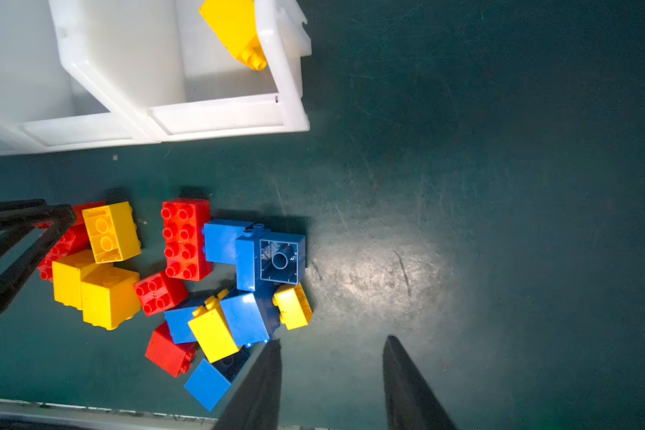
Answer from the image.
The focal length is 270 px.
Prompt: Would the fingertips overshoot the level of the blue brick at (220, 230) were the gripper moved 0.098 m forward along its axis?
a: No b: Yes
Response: a

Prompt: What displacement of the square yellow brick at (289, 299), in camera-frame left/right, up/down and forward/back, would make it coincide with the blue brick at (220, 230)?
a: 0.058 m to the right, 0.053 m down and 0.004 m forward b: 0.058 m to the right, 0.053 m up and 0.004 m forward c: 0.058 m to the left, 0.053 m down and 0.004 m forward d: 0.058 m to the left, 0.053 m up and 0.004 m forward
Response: d

